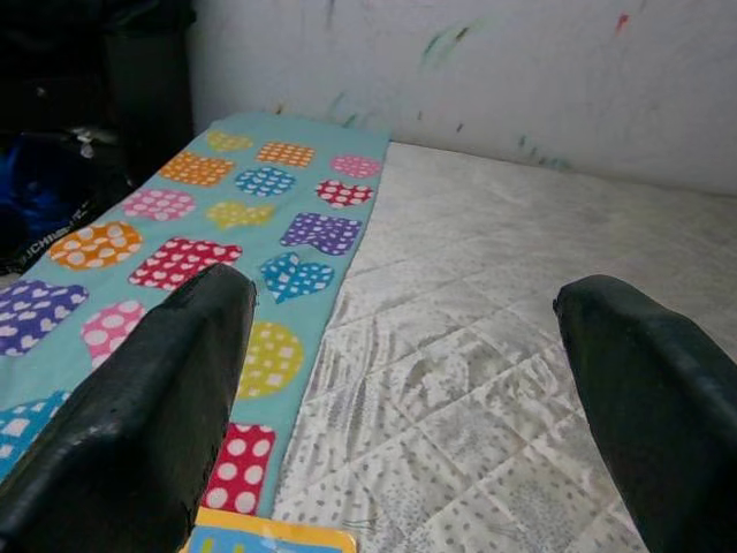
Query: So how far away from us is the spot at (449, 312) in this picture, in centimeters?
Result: Looks like 74.5 cm.
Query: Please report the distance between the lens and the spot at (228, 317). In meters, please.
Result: It's roughly 0.085 m from the lens.
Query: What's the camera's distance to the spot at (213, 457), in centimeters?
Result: The depth is 8.2 cm.
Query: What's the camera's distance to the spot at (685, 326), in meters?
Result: Close to 0.073 m.
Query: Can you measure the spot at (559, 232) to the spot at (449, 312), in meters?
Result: Somewhere around 0.435 m.
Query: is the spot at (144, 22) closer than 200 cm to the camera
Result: yes
